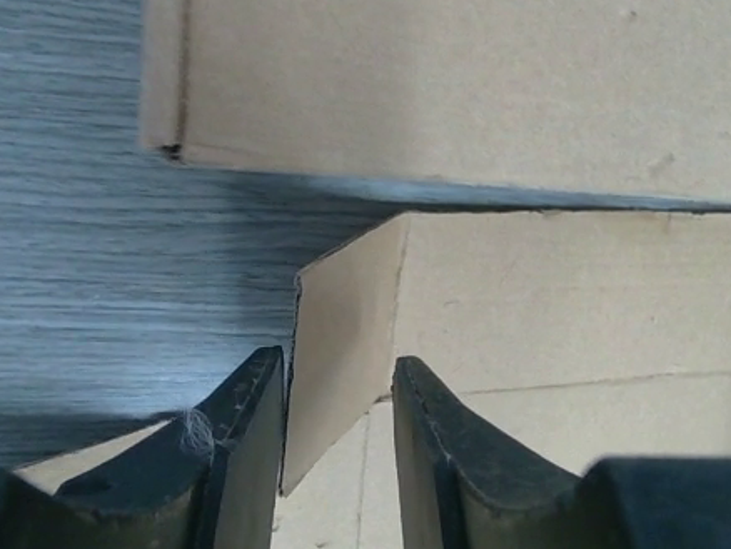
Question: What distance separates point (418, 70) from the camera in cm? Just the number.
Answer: 11.0

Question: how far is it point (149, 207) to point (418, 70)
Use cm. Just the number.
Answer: 8.2

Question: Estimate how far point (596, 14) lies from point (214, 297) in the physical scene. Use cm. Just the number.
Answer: 11.2

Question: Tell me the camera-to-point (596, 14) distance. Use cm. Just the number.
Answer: 11.8

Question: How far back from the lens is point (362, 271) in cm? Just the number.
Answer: 16.7

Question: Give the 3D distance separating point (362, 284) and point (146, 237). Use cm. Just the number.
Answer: 5.6

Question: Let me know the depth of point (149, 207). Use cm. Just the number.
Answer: 16.1

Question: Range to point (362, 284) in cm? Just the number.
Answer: 16.9

